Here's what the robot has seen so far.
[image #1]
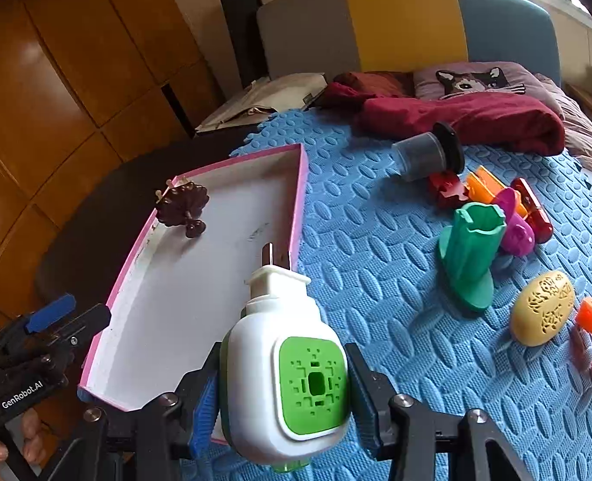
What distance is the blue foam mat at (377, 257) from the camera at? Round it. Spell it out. Twenty-one centimetres.
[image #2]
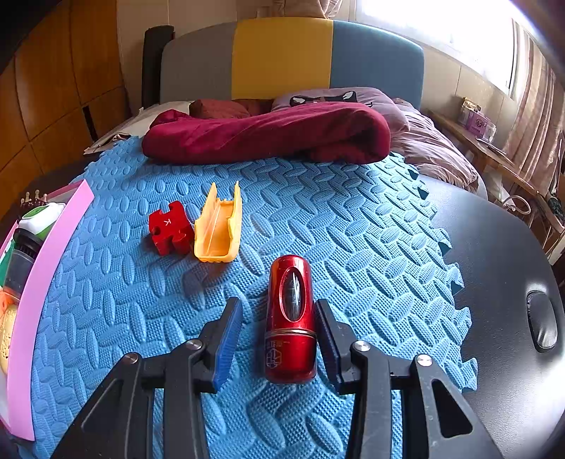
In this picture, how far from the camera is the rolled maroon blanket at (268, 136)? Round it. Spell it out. Twenty-one centimetres.
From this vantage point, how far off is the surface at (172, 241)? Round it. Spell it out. Fourteen centimetres.
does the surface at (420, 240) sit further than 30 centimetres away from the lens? No.
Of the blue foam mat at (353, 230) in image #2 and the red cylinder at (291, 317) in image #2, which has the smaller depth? The red cylinder.
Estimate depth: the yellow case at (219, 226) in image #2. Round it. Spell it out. Fifteen centimetres.
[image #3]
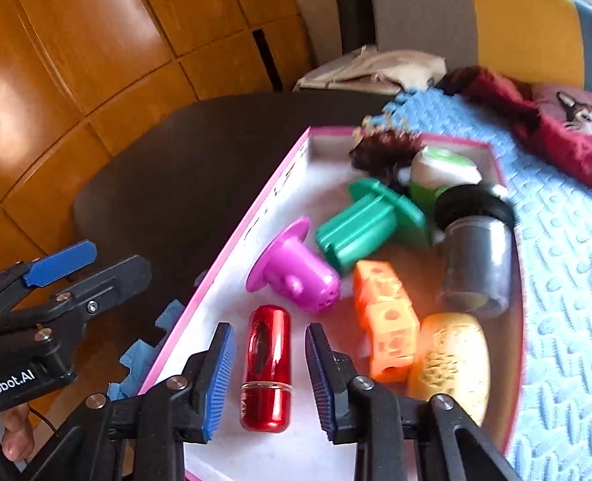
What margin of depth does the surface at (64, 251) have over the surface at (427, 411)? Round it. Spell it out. Seven centimetres.
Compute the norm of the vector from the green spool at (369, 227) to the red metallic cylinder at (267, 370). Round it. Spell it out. Ten centimetres.
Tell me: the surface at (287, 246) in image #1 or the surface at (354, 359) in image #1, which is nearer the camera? The surface at (354, 359) in image #1.
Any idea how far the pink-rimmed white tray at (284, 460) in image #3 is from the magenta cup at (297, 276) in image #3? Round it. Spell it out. Ten centimetres.
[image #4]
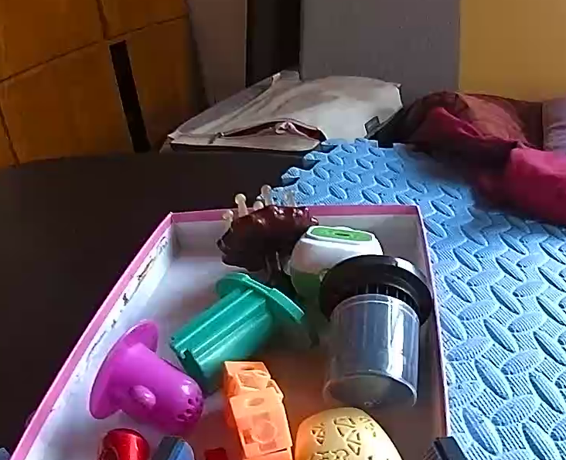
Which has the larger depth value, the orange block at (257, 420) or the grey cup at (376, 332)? The grey cup.
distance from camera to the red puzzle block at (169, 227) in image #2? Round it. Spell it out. Fifteen centimetres.
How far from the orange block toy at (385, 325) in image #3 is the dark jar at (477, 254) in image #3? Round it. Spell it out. Six centimetres.
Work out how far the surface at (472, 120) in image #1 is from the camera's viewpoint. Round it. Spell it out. Twenty-six centimetres.
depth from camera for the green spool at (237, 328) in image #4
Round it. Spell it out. Twenty-four centimetres.
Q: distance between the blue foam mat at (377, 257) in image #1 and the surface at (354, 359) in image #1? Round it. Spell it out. Twelve centimetres.
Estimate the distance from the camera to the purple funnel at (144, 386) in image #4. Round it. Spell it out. Twenty centimetres.
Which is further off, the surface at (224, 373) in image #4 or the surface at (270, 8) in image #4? The surface at (270, 8) in image #4.
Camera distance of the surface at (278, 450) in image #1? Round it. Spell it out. Seven centimetres.
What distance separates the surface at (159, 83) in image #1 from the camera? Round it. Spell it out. Ninety-nine centimetres.
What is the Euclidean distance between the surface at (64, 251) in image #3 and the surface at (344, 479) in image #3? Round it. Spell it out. Twenty-two centimetres.
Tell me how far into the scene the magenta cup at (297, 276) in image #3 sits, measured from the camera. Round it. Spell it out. Fifteen centimetres.
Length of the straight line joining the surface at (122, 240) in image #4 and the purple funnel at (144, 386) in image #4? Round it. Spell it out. Twenty-six centimetres.
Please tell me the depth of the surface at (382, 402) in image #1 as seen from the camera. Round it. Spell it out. Seven centimetres.
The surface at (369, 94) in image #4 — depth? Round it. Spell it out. Seventy-nine centimetres.
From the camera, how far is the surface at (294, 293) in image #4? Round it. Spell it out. Twenty-seven centimetres.
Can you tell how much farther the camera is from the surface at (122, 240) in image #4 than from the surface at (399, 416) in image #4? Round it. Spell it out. Twenty-four centimetres.
